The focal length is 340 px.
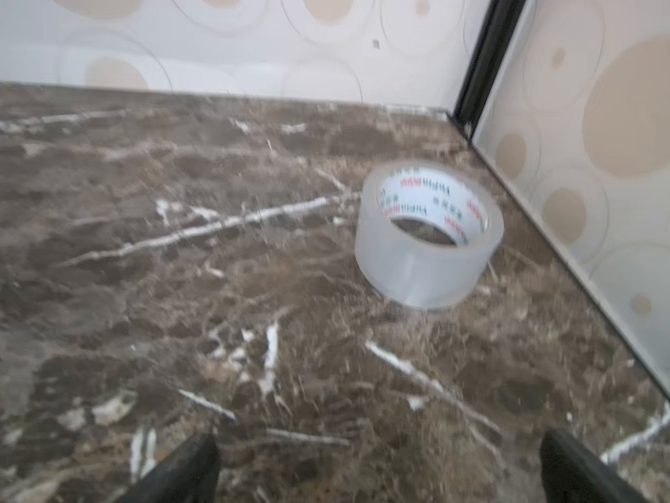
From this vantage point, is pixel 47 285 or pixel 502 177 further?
pixel 502 177

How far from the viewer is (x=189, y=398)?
0.171 meters

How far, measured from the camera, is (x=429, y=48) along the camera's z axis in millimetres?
417

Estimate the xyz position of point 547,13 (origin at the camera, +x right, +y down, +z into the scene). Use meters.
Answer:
(0.230, -0.241, 0.338)

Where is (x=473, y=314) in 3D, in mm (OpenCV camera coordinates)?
(94, 39, 214)

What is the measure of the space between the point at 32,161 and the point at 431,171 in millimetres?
293

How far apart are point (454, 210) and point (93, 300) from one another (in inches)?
9.23

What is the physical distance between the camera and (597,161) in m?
0.290

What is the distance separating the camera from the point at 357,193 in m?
0.292

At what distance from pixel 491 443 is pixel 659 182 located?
0.805ft

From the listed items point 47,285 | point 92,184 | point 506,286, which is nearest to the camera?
point 47,285

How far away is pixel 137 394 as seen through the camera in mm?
171

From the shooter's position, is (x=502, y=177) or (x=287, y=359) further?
(x=502, y=177)

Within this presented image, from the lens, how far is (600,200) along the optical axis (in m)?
0.290

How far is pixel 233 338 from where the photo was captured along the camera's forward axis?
0.194 m

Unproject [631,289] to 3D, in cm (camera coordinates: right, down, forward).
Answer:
(26.3, 3.2, 26.4)

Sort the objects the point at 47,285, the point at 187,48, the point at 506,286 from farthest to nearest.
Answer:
1. the point at 187,48
2. the point at 506,286
3. the point at 47,285

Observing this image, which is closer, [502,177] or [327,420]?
[327,420]

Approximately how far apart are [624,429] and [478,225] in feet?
0.460

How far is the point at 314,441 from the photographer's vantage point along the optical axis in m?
0.160

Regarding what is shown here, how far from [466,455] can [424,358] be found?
0.050 m

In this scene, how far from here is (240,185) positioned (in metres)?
0.283

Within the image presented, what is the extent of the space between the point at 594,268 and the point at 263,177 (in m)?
0.321
